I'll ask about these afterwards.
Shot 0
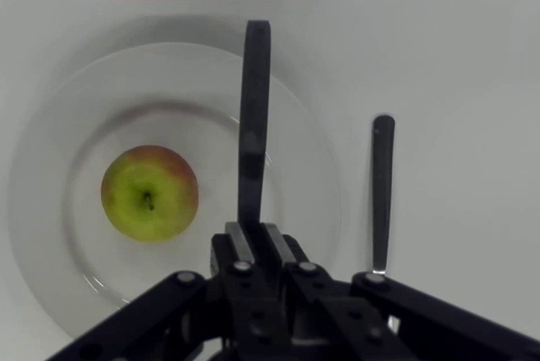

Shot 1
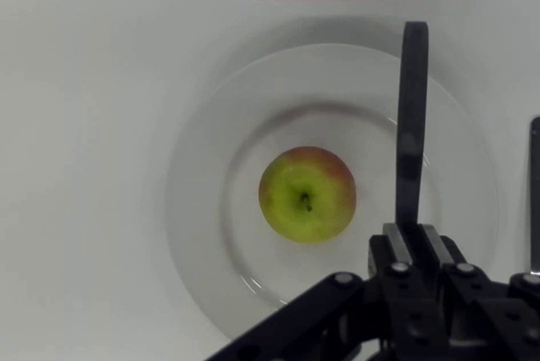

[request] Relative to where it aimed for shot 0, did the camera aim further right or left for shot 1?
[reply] left
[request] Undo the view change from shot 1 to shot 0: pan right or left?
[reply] left
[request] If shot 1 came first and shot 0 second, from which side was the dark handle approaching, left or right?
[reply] right
